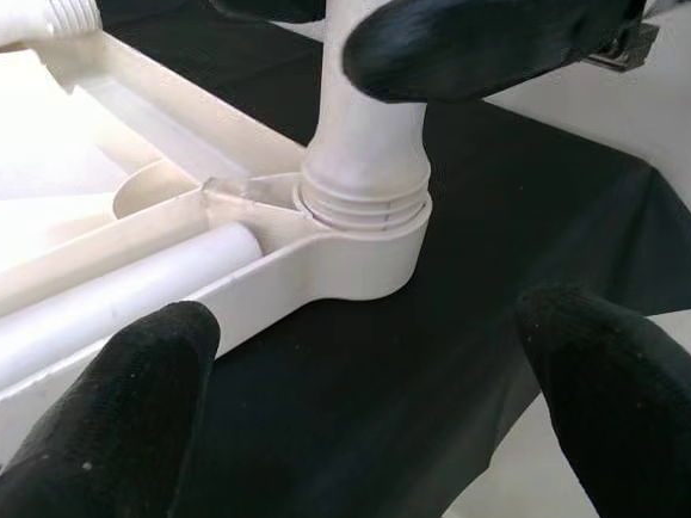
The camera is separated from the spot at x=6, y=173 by 0.264 m.
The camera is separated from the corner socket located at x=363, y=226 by 0.183 m.
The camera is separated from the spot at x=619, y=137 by 0.355 m.
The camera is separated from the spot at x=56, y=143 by 0.290 m.
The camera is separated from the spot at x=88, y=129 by 0.297 m.
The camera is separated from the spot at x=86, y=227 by 0.211 m.
